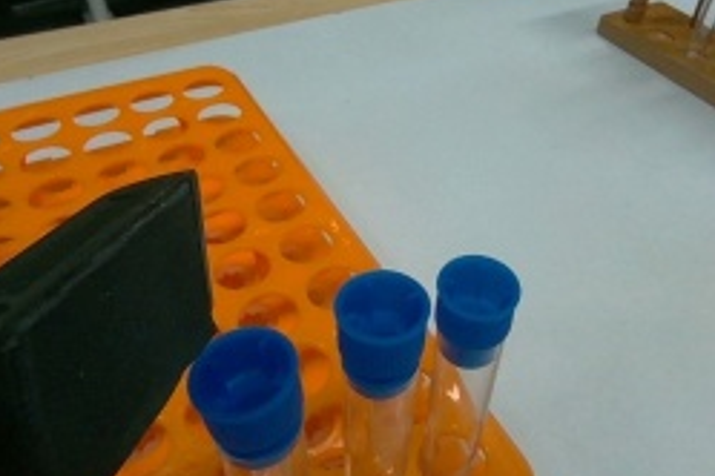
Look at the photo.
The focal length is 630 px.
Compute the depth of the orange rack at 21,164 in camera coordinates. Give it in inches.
9.3 inches.
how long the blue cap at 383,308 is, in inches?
0.9 inches.
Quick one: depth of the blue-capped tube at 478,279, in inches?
4.9 inches.
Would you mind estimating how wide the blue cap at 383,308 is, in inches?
0.5 inches.
